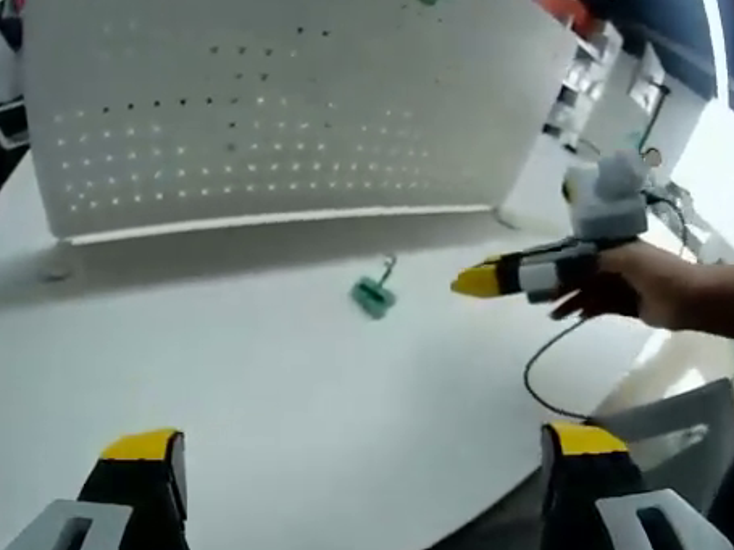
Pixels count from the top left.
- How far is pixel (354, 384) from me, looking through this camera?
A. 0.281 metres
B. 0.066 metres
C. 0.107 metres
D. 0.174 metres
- A. 0.281 metres
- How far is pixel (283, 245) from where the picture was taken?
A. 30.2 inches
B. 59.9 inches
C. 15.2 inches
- C. 15.2 inches
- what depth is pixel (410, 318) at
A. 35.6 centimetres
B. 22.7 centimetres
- A. 35.6 centimetres
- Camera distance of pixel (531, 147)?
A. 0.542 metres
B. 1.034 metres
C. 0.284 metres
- A. 0.542 metres
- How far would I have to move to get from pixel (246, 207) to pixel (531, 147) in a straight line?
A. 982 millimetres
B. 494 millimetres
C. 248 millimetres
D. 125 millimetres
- B. 494 millimetres
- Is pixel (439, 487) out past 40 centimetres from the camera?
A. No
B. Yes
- A. No
